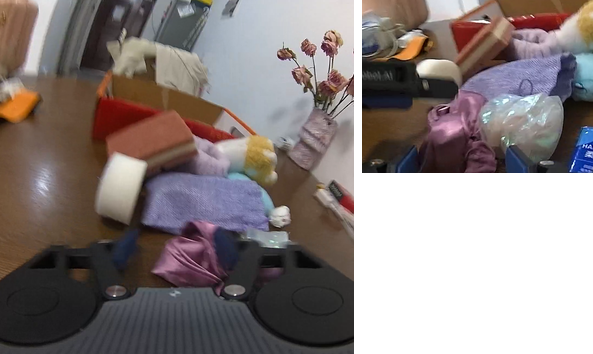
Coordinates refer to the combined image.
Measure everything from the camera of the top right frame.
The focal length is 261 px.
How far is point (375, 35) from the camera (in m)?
0.68
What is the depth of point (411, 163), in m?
0.11
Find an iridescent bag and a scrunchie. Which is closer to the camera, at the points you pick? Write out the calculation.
Iridescent bag: pixel (524, 120), depth ≈ 18.1 cm
Scrunchie: pixel (458, 141), depth ≈ 15.7 cm
Comparison: 15.7 < 18.1
Closer to the camera: scrunchie
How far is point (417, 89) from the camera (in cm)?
16.0
